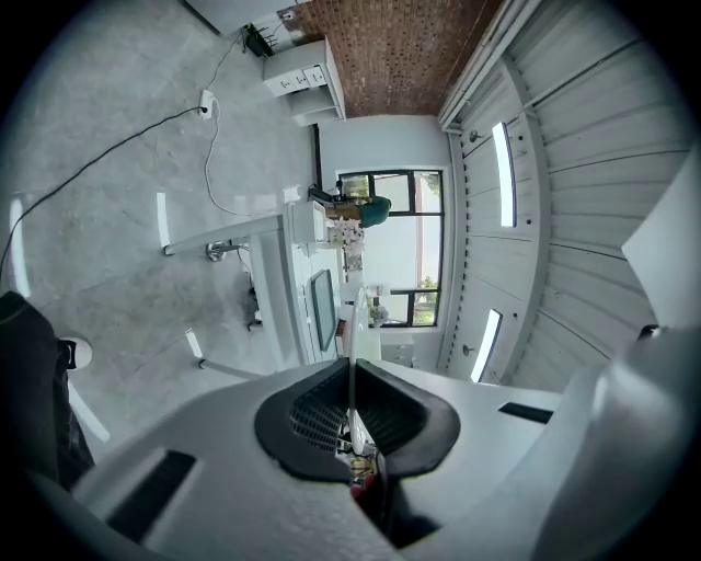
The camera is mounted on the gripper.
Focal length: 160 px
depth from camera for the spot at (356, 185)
About 130.2 inches.
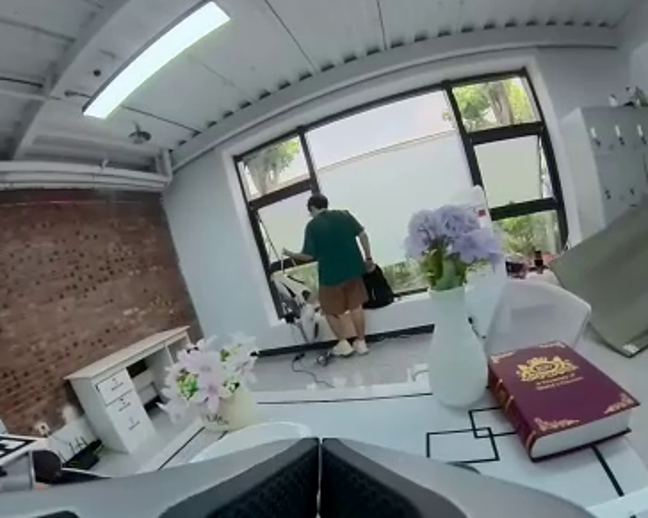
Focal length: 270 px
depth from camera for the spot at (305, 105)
About 113.0 inches.
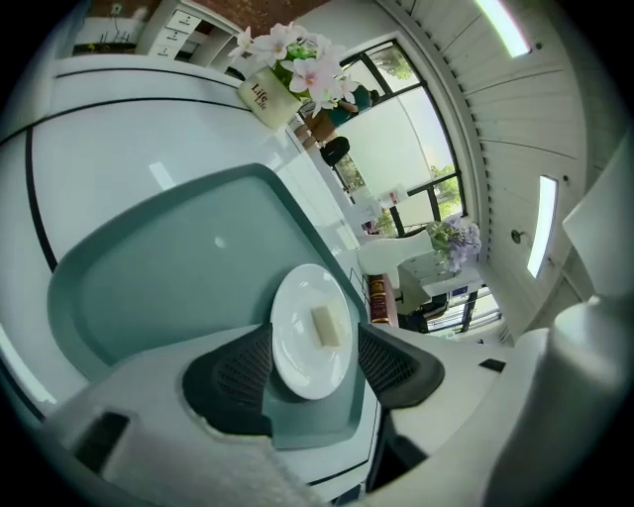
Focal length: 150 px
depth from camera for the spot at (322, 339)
About 6.6 inches.
